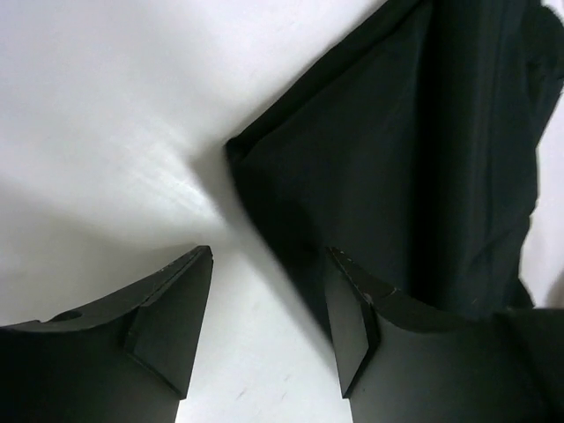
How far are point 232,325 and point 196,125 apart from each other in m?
0.09

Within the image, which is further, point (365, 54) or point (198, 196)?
point (365, 54)

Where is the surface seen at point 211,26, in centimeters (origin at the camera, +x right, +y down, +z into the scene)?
(-3.0, -7.7, 13.9)

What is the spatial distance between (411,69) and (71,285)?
206 mm

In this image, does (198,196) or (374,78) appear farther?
(374,78)

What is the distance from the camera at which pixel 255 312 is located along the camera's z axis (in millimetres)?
166

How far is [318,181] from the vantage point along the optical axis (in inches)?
6.87

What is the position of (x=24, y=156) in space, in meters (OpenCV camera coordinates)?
(-0.082, -0.019, 0.108)

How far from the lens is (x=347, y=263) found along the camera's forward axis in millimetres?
122

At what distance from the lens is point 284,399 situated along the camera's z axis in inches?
7.27

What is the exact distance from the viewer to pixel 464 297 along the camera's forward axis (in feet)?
0.80

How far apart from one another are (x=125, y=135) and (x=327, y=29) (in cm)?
11.7

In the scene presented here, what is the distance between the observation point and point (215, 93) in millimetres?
144

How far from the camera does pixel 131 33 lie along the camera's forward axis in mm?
122

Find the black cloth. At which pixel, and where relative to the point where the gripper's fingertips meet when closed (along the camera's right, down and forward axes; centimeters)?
(414,159), offset (9.1, -5.3, 7.5)

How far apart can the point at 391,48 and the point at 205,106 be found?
0.389 feet

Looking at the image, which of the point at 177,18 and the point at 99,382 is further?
the point at 177,18

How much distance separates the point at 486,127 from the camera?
249 millimetres
